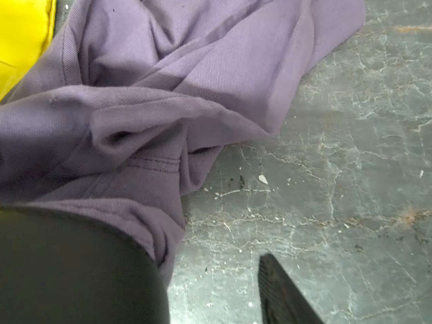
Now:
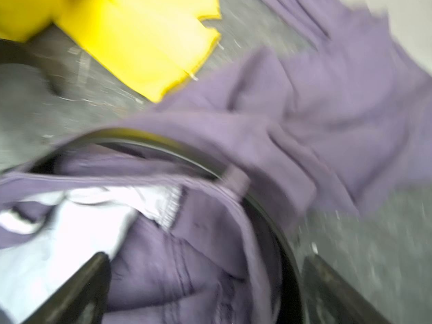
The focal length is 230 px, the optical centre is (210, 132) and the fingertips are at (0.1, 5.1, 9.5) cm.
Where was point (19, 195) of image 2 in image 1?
out of view
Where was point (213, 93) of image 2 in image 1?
[51, 78]
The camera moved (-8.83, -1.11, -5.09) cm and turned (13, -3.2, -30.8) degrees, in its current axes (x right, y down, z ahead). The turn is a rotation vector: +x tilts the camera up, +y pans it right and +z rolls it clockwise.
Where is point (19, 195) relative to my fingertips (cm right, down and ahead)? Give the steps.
Same point in image 1: out of view, so can't triangulate
Depth ≈ 16.6 cm
Right of the camera ≈ -13.7 cm
Down from the camera ≈ 4.3 cm
From the fingertips = (right, down, depth) − fingertips = (-13.7, 4.3, 16.6) − (0.1, 5.1, 9.5) = (-13.8, -0.8, 7.1) cm
Would the fingertips close on that exact spot? no
